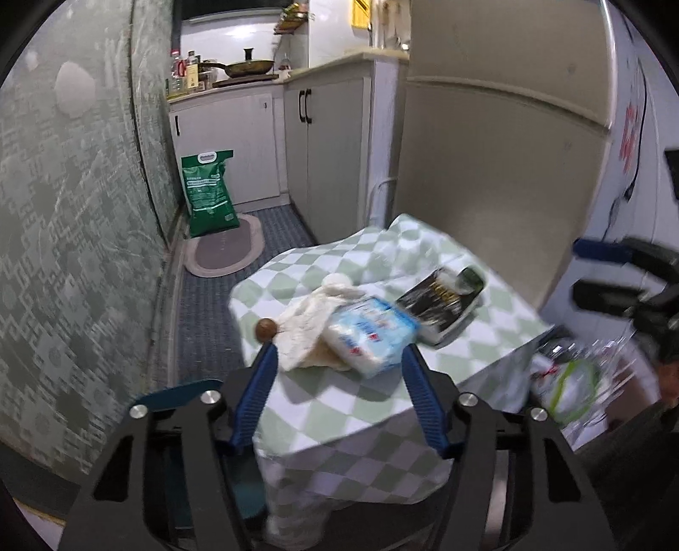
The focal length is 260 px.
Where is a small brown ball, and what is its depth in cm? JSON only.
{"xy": [265, 329], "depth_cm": 20.5}
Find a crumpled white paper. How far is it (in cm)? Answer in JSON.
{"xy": [312, 316], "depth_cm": 20.8}
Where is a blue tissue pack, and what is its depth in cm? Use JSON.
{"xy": [374, 334], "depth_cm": 17.9}
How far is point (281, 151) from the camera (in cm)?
123.9
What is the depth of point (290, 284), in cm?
26.3
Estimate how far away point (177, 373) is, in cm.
61.7
